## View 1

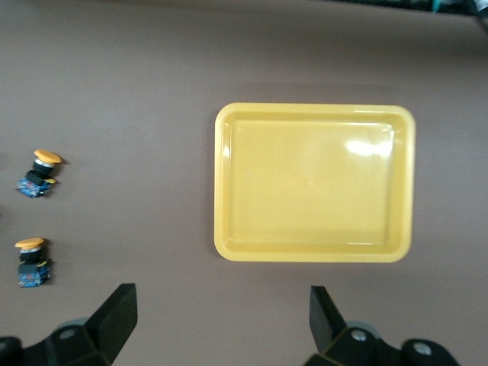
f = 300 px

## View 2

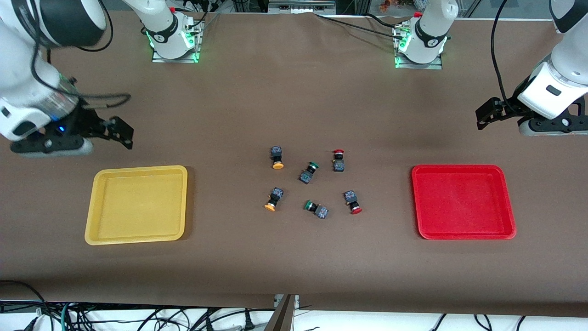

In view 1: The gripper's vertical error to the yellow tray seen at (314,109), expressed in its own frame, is 14.5 cm up.
